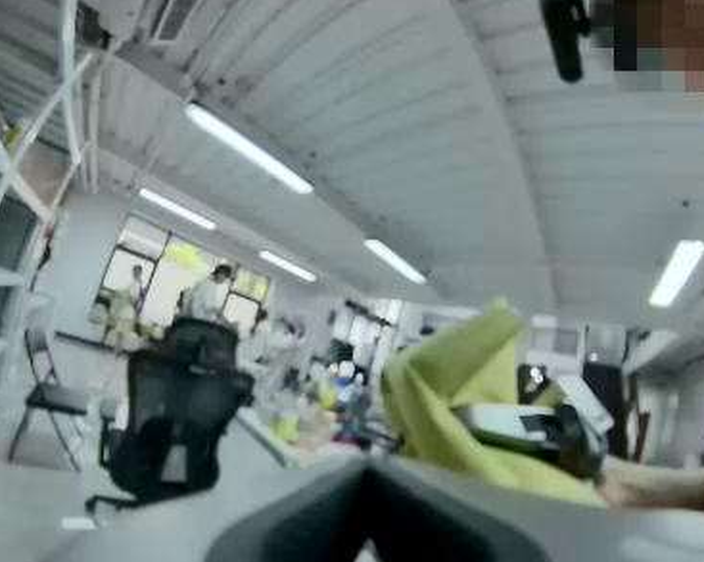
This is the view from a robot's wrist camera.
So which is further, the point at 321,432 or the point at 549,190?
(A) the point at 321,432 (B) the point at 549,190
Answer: B
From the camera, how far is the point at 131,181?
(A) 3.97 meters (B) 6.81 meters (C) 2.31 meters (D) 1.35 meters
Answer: A
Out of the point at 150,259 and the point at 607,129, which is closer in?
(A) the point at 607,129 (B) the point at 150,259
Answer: A
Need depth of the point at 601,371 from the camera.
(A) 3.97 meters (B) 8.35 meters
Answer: A
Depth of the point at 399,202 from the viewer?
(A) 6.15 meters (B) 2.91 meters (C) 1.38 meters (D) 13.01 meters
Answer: B
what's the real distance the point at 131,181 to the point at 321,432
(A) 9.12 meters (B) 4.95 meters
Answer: B
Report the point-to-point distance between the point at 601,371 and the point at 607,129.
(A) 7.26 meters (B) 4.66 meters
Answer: B
